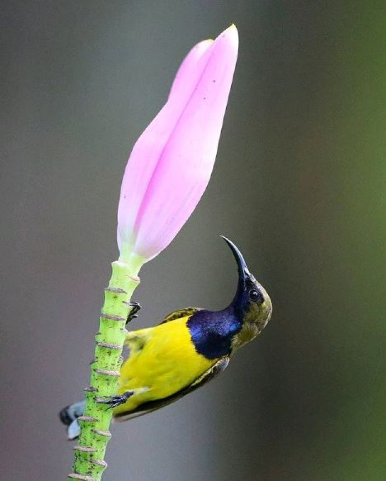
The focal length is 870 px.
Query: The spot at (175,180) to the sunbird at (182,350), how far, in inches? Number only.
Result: 5
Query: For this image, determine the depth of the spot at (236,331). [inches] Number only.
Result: 12
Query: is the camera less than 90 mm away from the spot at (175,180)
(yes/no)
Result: no
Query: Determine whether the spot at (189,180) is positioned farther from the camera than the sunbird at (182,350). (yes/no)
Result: no
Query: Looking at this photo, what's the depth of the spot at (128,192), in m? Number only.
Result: 0.20
